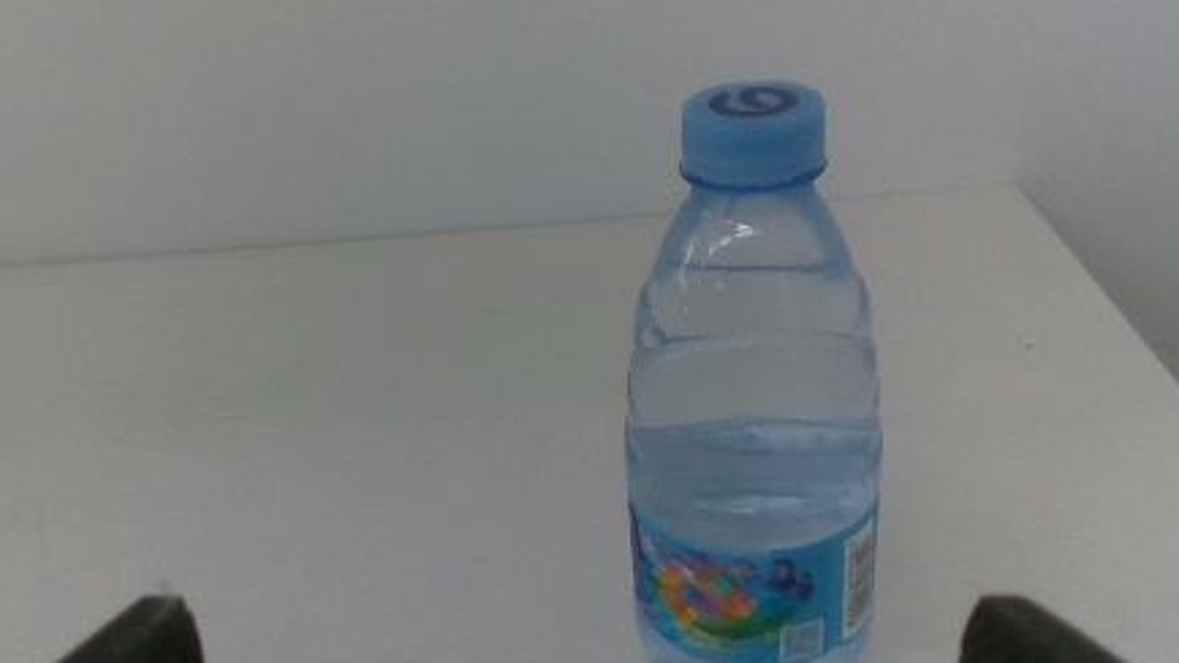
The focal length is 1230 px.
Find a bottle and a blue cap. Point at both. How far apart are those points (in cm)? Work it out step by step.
Bottle: pixel (751, 365), depth ≈ 28.0 cm
Blue cap: pixel (751, 120), depth ≈ 25.2 cm
Gap across the image ≈ 5.1 cm
Depth gap = 28.0 − 25.2 = 2.8 cm
Total distance = √(gap across the image² + depth gap²) = √(5.1² + 2.8²) = 5.8 cm
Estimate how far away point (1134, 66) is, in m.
0.588
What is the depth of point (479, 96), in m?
0.608
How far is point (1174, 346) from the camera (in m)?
0.665
